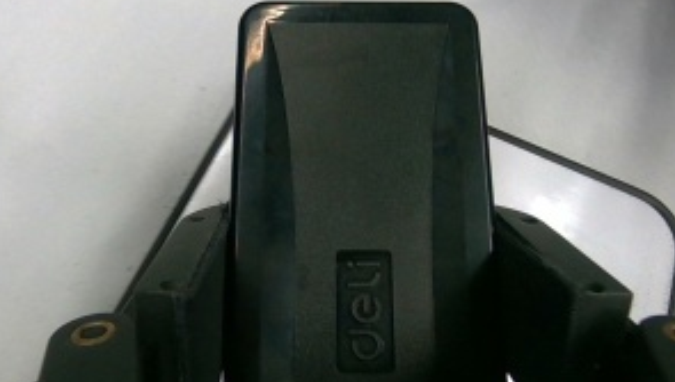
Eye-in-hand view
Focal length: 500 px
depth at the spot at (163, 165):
6.5 in
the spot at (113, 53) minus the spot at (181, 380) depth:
4.6 in
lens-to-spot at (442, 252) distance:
3.2 in
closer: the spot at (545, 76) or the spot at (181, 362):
the spot at (181, 362)
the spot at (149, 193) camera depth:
6.3 in
